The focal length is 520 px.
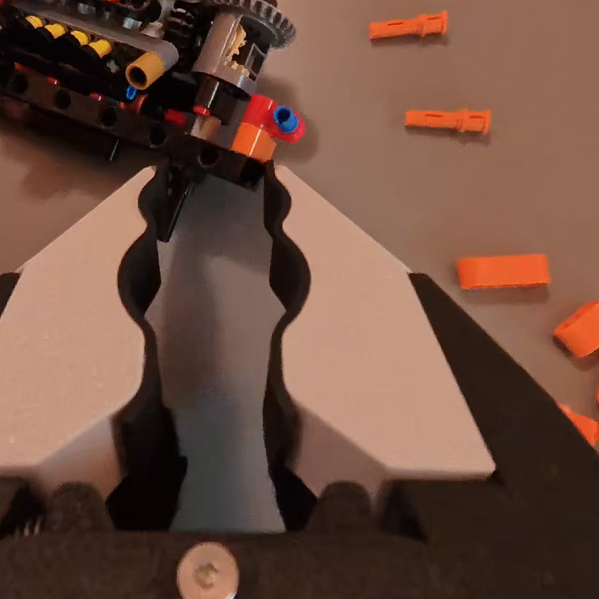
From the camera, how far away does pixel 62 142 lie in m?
0.17

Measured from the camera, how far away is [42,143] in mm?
165

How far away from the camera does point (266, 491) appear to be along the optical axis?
154 mm

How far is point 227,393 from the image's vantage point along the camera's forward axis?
15.7 centimetres

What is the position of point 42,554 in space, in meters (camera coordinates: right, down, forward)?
(-0.026, 0.024, 0.052)

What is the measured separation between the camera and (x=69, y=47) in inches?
5.21

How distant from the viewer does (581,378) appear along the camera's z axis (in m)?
0.16

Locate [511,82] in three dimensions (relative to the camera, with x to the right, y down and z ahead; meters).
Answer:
(0.066, -0.072, 0.172)

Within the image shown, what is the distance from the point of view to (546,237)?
0.542 feet

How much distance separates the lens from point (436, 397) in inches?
3.10

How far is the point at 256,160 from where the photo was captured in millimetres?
137
